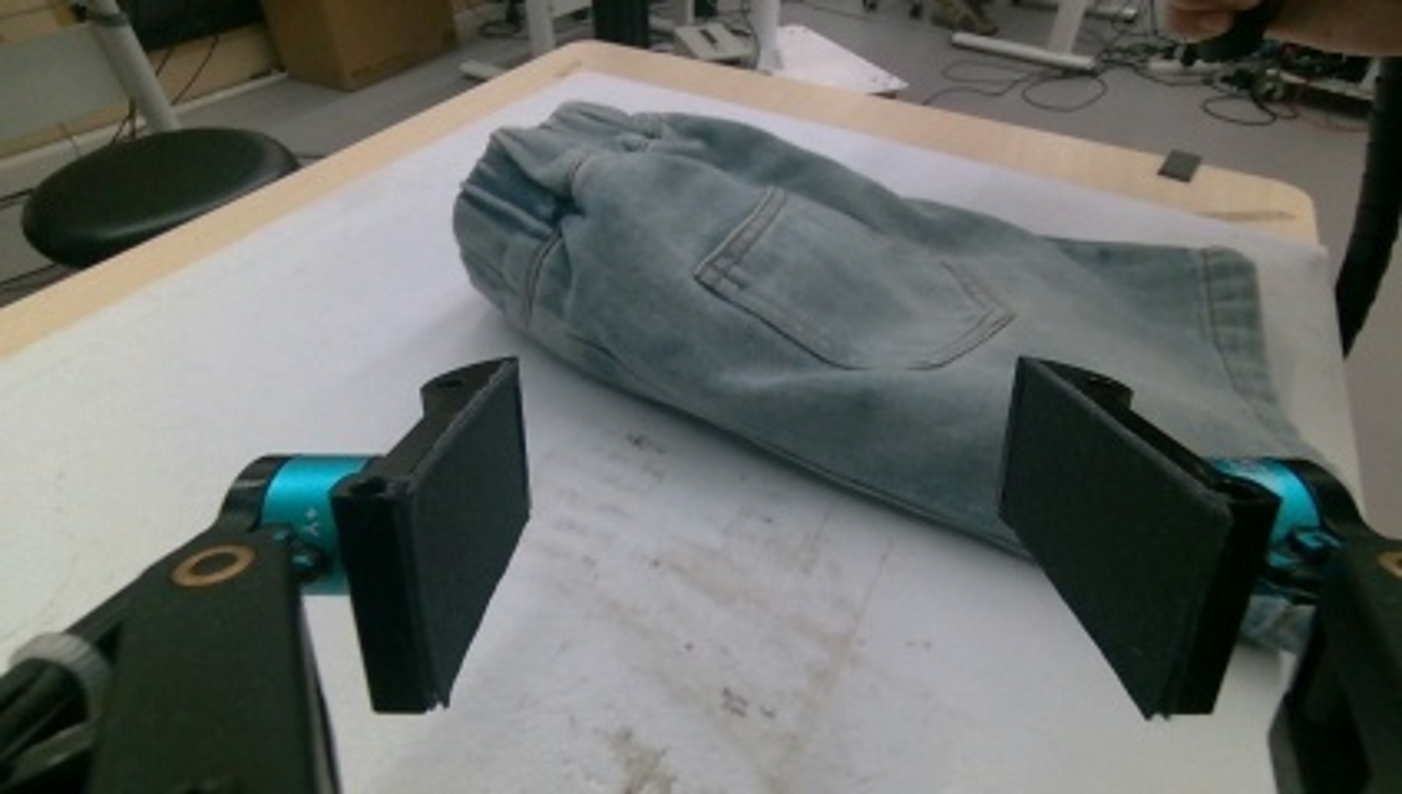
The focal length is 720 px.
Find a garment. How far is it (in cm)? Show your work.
Position in the image: (821, 309)
Edge pixels: (457, 229), (1303, 447)
Apparent size = √((1303 - 457)² + (447 - 229)²) = 874 px
True size ≈ 32.0 cm
Distance from the camera = focal length · true size / apparent size = 720 · 32.0 / 874 = 26.4 cm
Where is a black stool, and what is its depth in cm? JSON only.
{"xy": [143, 186], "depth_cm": 90.1}
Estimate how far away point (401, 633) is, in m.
0.075
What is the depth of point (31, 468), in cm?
26.3
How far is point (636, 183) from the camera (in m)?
0.266
